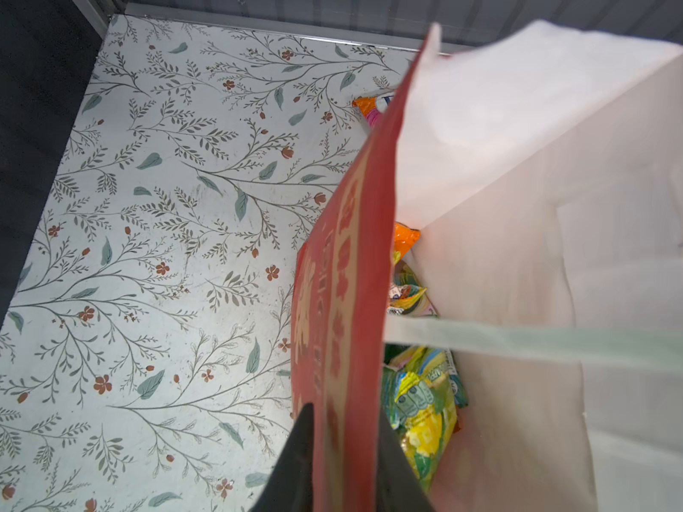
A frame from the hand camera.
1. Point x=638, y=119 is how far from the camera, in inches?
Approx. 3.6 in.
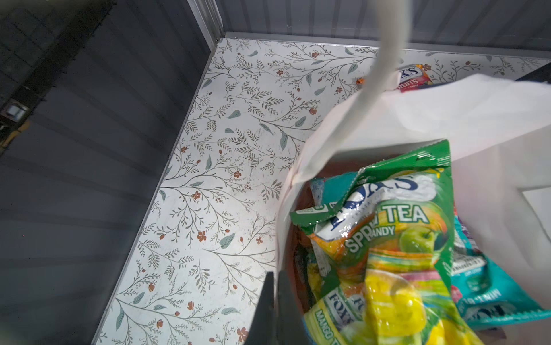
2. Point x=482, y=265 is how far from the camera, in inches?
Approx. 6.1 in.
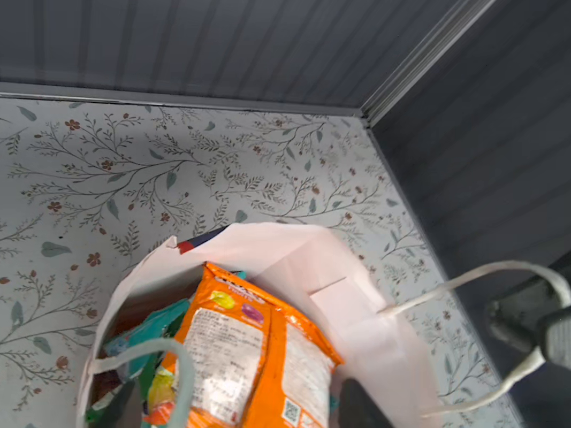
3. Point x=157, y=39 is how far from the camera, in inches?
Approx. 20.2 in.
